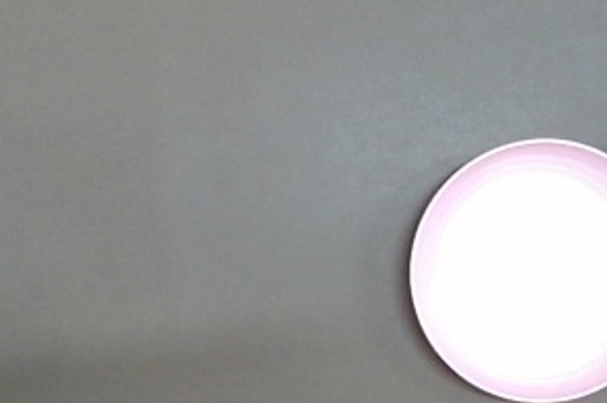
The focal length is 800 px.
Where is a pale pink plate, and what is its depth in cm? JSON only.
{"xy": [546, 270], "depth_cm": 61.0}
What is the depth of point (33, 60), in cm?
61.9
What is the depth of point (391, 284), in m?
0.619
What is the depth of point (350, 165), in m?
0.616
